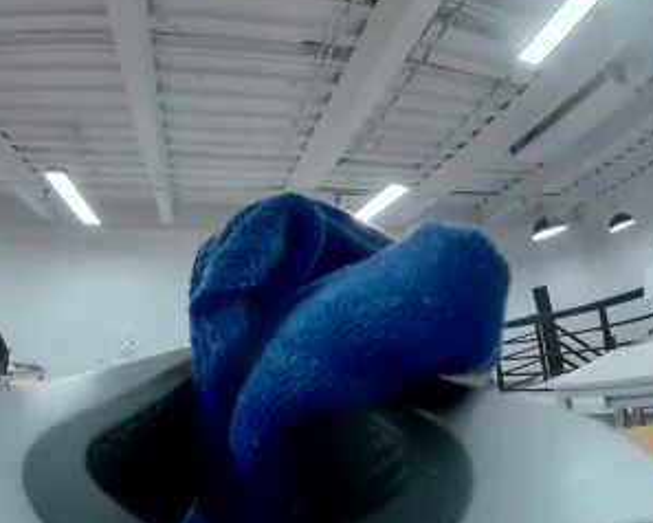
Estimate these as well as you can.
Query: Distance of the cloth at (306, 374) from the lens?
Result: 8 centimetres
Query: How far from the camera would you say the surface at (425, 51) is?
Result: 212 centimetres
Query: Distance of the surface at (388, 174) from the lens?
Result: 392 centimetres
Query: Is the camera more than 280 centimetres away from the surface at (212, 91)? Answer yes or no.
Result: no
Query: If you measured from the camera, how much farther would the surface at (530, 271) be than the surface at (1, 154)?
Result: 258 centimetres
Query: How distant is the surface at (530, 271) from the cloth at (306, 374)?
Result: 553 centimetres
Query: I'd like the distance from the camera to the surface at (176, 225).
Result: 378 centimetres
